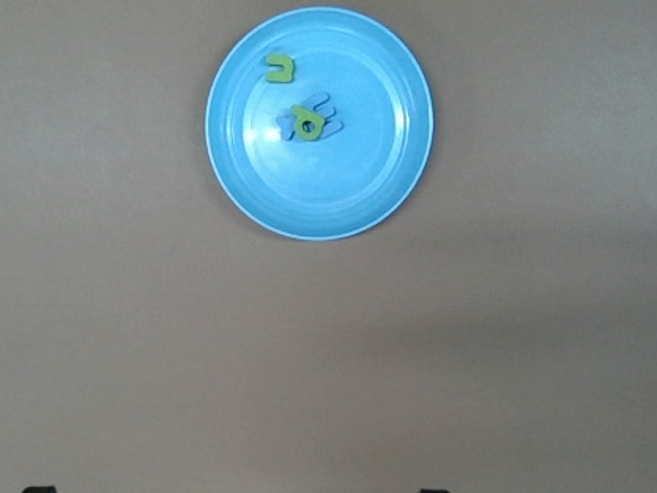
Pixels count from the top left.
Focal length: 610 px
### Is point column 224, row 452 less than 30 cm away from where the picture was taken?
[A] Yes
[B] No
B

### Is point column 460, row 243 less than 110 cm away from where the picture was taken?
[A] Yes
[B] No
A

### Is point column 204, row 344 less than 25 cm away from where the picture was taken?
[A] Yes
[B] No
B

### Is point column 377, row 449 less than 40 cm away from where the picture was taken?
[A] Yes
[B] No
B

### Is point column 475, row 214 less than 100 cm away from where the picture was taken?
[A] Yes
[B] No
A

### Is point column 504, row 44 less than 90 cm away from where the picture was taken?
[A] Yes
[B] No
A

